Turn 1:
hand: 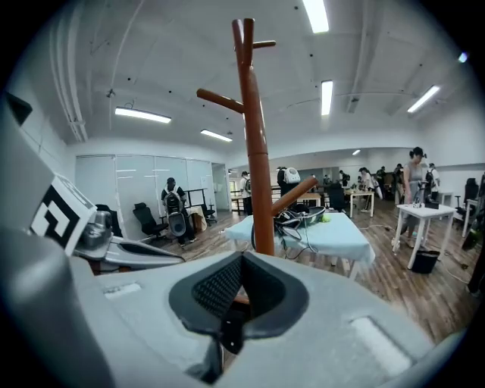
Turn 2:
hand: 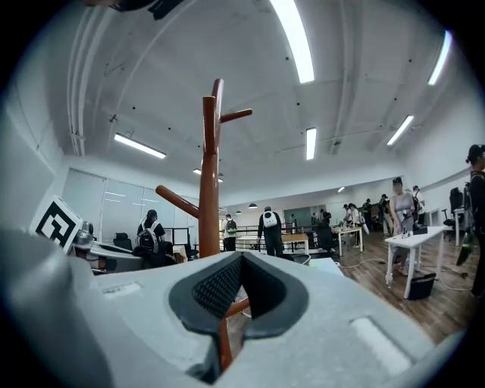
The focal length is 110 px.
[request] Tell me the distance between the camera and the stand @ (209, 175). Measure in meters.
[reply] 0.18 meters.
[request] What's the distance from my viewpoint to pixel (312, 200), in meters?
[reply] 4.46 meters.
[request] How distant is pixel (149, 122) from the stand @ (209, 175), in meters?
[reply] 3.47 meters.
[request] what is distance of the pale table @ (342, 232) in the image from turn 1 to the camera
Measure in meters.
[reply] 0.72 meters.
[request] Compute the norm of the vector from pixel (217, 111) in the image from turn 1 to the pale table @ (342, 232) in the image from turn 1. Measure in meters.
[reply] 4.02 meters.
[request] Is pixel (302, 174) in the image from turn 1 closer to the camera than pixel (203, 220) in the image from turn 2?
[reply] Nope.
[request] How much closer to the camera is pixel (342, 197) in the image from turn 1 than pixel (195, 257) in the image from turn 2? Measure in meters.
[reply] 0.68 meters.
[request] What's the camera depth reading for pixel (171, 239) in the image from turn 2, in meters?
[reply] 2.52 meters.
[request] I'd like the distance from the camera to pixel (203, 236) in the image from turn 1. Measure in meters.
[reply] 2.84 meters.
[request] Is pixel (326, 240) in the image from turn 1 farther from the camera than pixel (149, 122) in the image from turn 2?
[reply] Nope.
